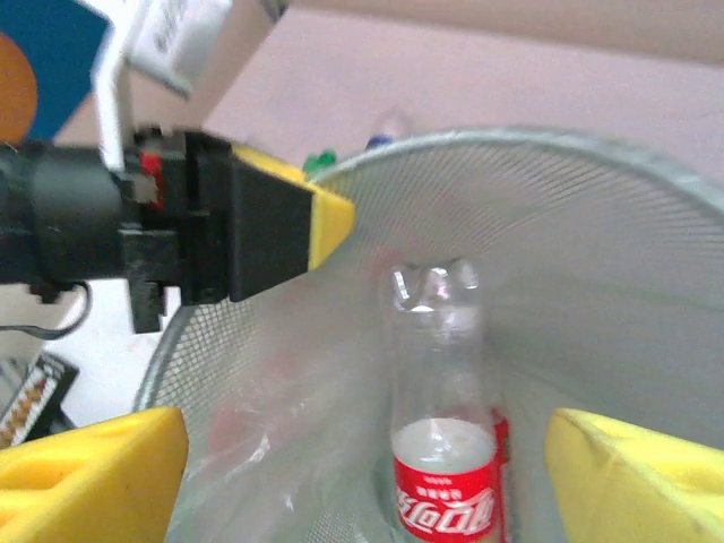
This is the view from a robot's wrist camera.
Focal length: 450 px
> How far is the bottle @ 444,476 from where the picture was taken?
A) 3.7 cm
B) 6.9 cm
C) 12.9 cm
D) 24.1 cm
D
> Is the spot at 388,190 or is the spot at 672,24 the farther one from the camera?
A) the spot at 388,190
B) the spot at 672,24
B
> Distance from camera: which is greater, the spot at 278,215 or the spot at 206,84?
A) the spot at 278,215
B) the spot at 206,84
B
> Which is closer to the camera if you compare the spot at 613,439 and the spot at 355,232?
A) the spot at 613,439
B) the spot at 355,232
A
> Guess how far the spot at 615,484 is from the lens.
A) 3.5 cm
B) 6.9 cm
B
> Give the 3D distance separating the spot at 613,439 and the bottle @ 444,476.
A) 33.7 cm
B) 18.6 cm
B
